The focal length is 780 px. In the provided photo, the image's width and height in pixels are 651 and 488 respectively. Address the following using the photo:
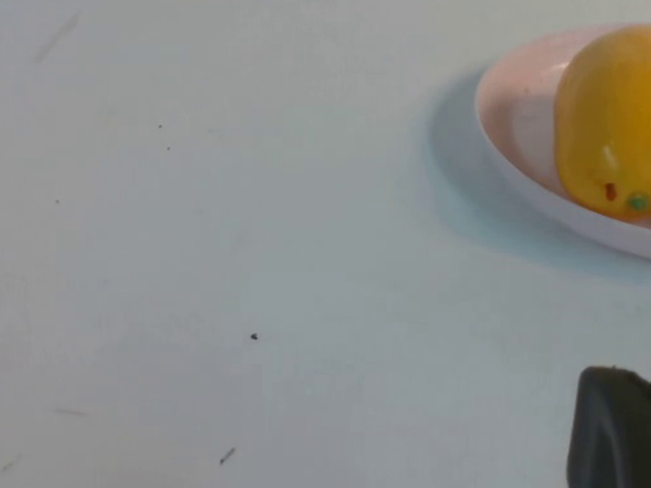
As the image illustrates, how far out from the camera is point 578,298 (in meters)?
0.297

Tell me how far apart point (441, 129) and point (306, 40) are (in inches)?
4.73

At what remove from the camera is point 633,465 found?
0.081m

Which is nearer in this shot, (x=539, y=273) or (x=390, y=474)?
(x=390, y=474)

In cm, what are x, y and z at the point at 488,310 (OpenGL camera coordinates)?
(6.2, -2.5, -29.3)

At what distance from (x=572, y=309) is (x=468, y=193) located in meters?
0.079

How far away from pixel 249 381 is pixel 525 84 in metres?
0.231

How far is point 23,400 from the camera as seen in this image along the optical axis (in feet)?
0.874

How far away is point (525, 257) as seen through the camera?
315 millimetres

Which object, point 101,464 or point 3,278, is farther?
point 3,278

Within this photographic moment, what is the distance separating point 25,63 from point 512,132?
0.273 meters

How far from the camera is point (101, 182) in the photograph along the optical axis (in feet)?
1.183

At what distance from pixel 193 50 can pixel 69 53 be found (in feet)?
0.232

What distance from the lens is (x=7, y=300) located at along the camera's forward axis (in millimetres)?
304

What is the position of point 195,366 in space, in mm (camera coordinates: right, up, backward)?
(-46, -43, -276)

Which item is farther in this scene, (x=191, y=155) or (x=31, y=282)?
(x=191, y=155)

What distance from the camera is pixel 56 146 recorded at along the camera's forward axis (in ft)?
1.262

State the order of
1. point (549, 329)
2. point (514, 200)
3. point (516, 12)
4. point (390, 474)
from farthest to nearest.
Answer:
point (516, 12) > point (514, 200) > point (549, 329) > point (390, 474)

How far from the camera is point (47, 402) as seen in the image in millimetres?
266

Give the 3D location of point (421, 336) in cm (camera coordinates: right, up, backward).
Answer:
(3.5, -3.4, -28.4)

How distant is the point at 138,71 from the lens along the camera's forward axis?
0.439 metres

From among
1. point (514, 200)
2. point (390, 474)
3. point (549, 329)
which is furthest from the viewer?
point (514, 200)
